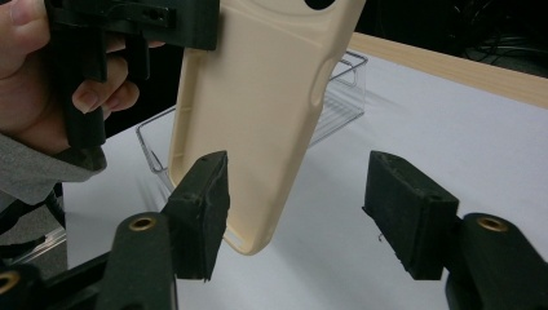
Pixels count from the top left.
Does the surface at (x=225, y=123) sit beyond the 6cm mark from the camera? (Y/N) Y.
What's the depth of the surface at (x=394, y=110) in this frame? Around 35cm.
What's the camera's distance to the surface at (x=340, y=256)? Around 23cm.
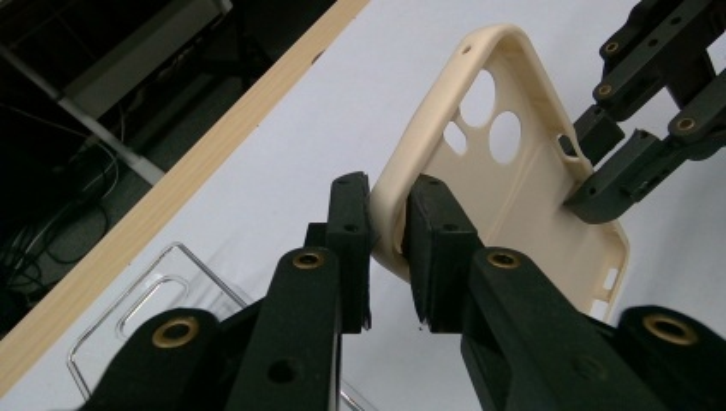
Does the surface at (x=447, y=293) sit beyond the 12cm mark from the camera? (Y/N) N.
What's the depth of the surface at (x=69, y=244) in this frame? Around 142cm.
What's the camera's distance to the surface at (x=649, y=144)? Around 14cm.
